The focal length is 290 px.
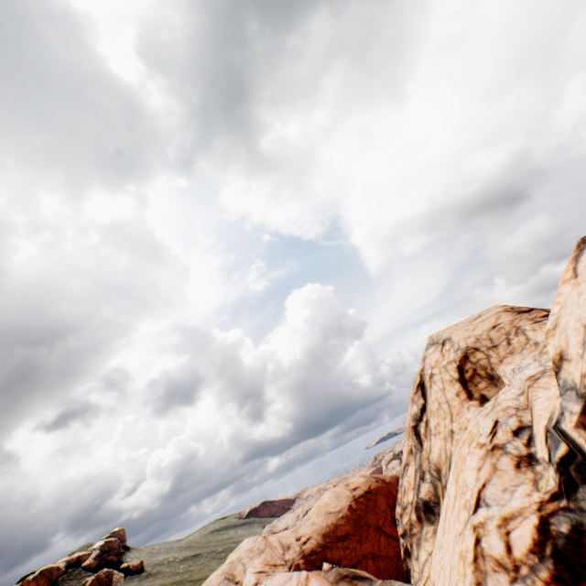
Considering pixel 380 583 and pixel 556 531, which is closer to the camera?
pixel 556 531

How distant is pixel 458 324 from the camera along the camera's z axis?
16.5 metres

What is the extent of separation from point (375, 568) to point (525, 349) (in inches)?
685

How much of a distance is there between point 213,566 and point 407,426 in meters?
88.4

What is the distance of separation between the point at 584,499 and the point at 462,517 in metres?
3.62

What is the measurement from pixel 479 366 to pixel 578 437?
6977 mm

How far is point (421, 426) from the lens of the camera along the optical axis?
16.4 m

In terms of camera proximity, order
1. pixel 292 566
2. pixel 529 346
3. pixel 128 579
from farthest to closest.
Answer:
pixel 128 579 > pixel 292 566 > pixel 529 346

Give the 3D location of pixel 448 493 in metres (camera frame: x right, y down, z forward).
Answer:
(6.56, 8.49, 12.38)

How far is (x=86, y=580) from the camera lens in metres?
69.5

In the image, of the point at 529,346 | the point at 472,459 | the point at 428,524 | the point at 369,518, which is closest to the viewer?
the point at 472,459

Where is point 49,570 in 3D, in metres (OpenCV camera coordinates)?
(-59.06, 67.52, 71.19)

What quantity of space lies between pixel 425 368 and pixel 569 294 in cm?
1155

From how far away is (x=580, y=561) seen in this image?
629 centimetres

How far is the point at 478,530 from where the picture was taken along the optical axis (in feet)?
25.8

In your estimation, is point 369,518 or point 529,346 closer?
point 529,346

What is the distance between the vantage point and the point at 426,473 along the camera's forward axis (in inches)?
585

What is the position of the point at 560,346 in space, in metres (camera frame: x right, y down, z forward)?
(6.17, 1.23, 6.75)

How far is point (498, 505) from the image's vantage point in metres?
8.07

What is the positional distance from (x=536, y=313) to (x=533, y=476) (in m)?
7.97

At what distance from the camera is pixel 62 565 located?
244 feet

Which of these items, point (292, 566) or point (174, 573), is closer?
point (292, 566)

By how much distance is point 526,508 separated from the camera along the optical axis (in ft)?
24.6
